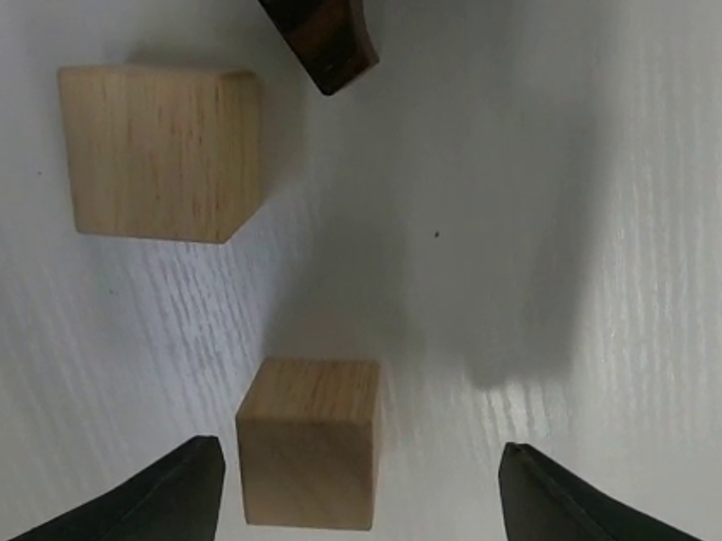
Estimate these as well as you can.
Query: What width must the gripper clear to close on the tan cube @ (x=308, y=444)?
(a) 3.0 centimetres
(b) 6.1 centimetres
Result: (a)
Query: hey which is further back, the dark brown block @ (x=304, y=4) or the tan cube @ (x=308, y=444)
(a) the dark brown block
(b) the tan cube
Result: (b)
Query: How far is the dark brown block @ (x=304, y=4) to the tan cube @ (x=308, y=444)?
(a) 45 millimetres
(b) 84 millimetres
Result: (b)
